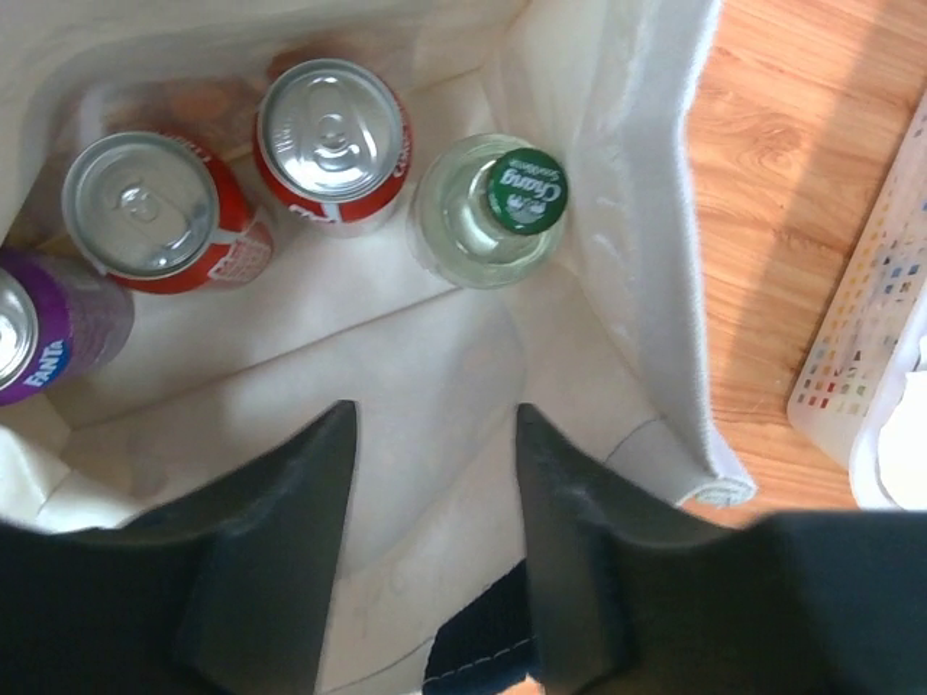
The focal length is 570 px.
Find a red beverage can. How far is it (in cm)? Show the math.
Pixel: (160, 213)
Edges: (168, 133), (168, 293)
Apparent span = 293 − 133 = 160 px
Physical span ≈ 6.1 cm
Distance from the camera = focal length × physical span / apparent span = 570 × 6.1 / 160 = 21.7 cm
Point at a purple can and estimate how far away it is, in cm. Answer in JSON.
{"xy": [65, 317], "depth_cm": 22.9}
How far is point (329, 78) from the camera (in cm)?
21.5
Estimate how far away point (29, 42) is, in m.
0.14
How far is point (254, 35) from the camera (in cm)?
18.8
